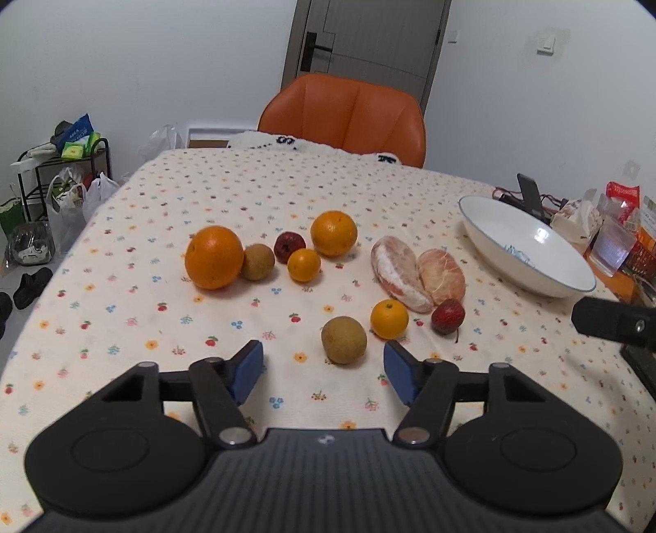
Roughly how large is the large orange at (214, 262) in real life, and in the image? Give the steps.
True span ≈ 4.1 cm
Edges: (214, 226), (214, 289)
Apparent span = 289 - 226 = 63 px
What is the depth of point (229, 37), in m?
1.175
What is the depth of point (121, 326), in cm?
15.7
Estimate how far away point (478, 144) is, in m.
1.255
